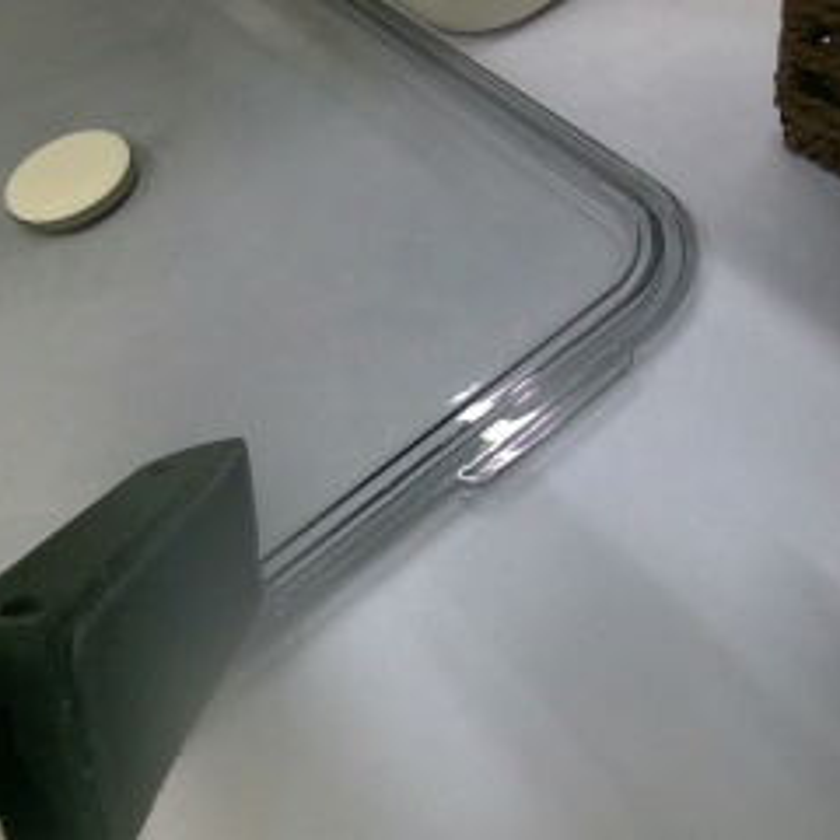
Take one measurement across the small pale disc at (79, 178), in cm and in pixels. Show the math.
Physical size: about 3.5 cm
Opposite edges: (11, 213), (130, 153)
Apparent size = sqrt((130 - 11)^2 + (213 - 153)^2) = 133 px
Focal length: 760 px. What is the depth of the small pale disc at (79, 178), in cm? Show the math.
Depth = focal length * physical size / apparent size = 760 * 3.5 / 133 = 20.0 cm
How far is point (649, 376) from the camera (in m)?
0.150
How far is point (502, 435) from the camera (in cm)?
14.6
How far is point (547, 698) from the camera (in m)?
0.122
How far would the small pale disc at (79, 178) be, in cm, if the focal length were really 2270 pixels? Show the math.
Depth = focal length * physical size / apparent size = 2270 * 3.5 / 133 = 59.7 cm
